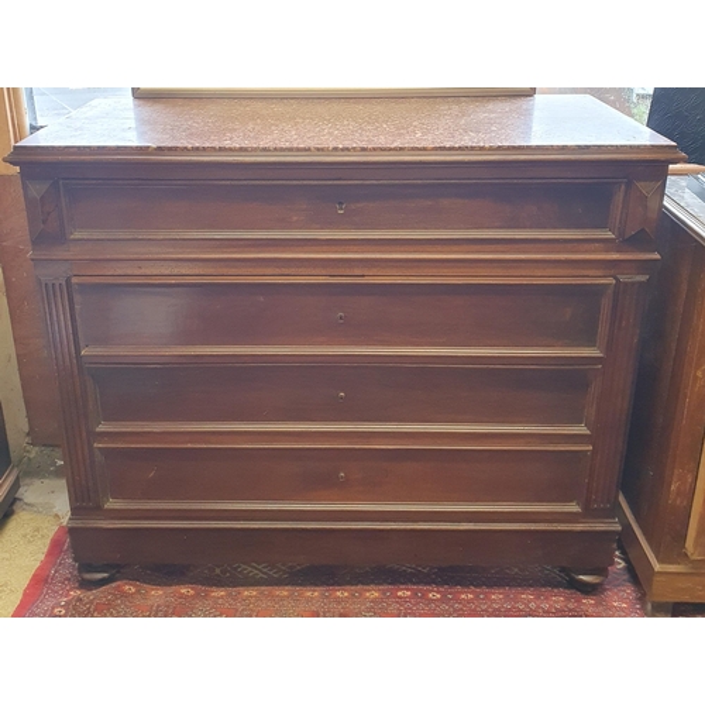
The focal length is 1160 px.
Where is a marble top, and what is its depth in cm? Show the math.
Location: (347, 129)
Edge pixels: (26, 140), (674, 145)
Size in the image = sqrt((674 - 26)**2 + (145 - 140)**2) = 648 px
True size ~ 125.8 cm
Distance = focal length * true size / size in the image = 1160 * 125.8 / 648 = 225.2 cm
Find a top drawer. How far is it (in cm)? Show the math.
Location: (330, 206)
Edge pixels: (68, 210), (609, 206)
Size in the image = sqrt((609 - 68)**2 + (210 - 206)**2) = 541 px
True size ~ 101.3 cm
Distance = focal length * true size / size in the image = 1160 * 101.3 / 541 = 217.2 cm
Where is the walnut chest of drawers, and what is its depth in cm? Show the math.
Location: (343, 322)
Edge pixels: (50, 327), (636, 322)
Size in the image = sqrt((636 - 50)**2 + (327 - 322)**2) = 586 px
True size ~ 114.8 cm
Distance = focal length * true size / size in the image = 1160 * 114.8 / 586 = 227.2 cm
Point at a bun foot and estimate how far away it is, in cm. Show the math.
Location: (585, 578)
Edge pixels: (563, 574), (607, 578)
Size in the image = sqrt((607 - 563)**2 + (578 - 574)**2) = 44 px
True size ~ 9.3 cm
Distance = focal length * true size / size in the image = 1160 * 9.3 / 44 = 245.2 cm
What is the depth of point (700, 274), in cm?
218.8
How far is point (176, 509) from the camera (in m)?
2.416
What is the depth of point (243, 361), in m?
2.285
